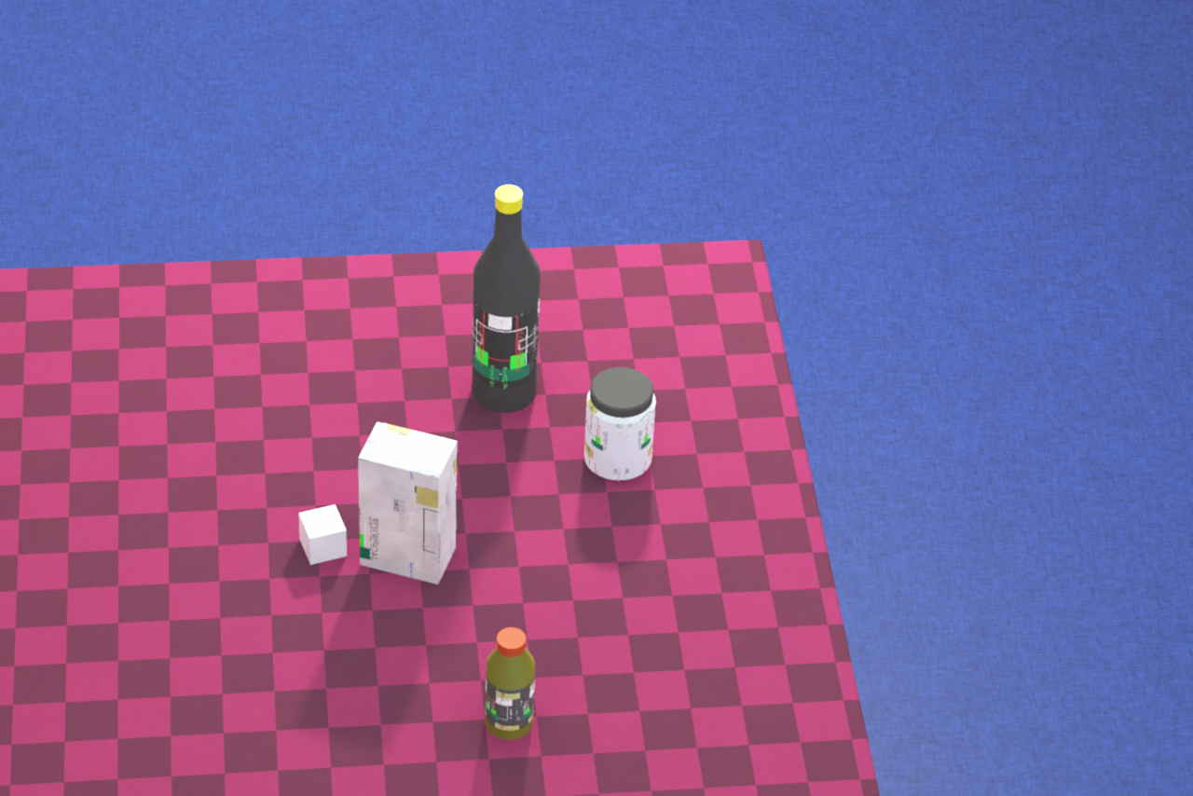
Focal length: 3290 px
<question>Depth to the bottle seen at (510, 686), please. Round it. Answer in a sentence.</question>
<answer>The bottle seen at (510, 686) appears at a camera distance of 3.4 metres.</answer>
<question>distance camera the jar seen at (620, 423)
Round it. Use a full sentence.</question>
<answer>The distance between the camera and the jar seen at (620, 423) comes out to 3.7 metres.</answer>
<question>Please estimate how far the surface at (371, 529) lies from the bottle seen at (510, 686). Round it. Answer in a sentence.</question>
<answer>The vector from the surface at (371, 529) to the bottle seen at (510, 686) has a length of 0.3 metres.</answer>
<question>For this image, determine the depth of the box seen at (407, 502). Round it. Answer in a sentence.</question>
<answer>Seen from the camera, the box seen at (407, 502) lies at a depth of 3.6 metres.</answer>
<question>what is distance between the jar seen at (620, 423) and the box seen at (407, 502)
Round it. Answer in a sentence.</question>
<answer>The Euclidean distance from the jar seen at (620, 423) to the box seen at (407, 502) measures 0.3 metres.</answer>
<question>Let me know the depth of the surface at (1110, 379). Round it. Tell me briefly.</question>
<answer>The surface at (1110, 379) sits 5.0 metres from the camera.</answer>
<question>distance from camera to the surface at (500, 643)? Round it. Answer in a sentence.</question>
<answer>Along the camera's viewing axis, the surface at (500, 643) is 3.4 metres out.</answer>
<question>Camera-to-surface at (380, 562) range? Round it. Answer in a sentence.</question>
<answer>In camera coordinates, the surface at (380, 562) has a depth of 3.6 metres.</answer>
